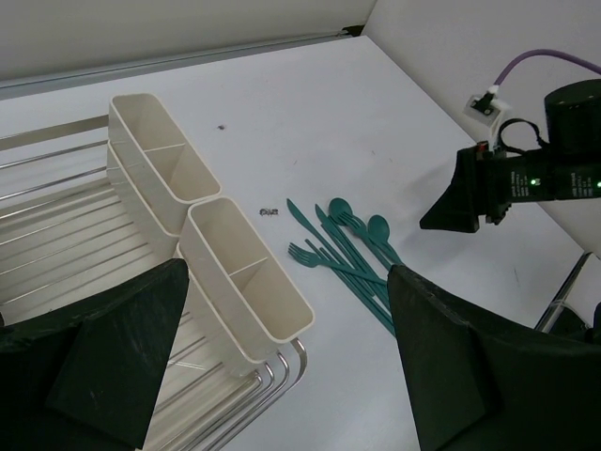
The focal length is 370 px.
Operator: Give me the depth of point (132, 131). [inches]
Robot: 13.8 inches.
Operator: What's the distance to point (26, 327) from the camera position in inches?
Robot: 3.1 inches.
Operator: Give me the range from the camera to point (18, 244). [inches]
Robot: 15.2 inches.
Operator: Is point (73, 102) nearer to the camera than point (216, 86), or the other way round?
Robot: Point (73, 102).
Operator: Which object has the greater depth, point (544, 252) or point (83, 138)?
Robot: Point (544, 252).
